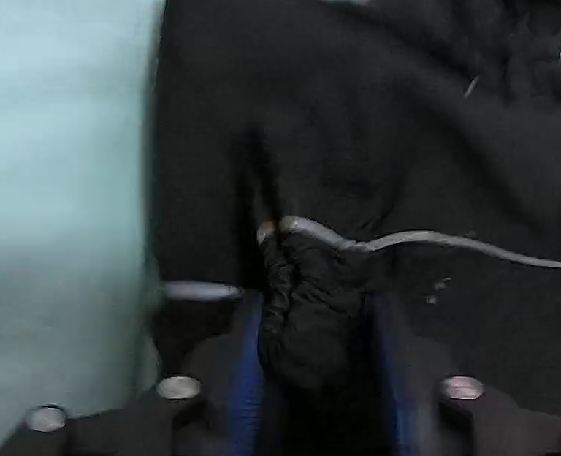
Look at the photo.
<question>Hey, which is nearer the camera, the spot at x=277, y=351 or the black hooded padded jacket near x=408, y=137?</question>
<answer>spot at x=277, y=351</answer>
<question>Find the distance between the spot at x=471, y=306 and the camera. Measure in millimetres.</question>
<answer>167</answer>
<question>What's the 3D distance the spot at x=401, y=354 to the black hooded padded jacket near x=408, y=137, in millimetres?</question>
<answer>117</answer>
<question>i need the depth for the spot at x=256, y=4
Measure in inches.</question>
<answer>7</answer>
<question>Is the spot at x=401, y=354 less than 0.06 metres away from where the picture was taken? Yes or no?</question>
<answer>no</answer>
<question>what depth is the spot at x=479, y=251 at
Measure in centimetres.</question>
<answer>17</answer>
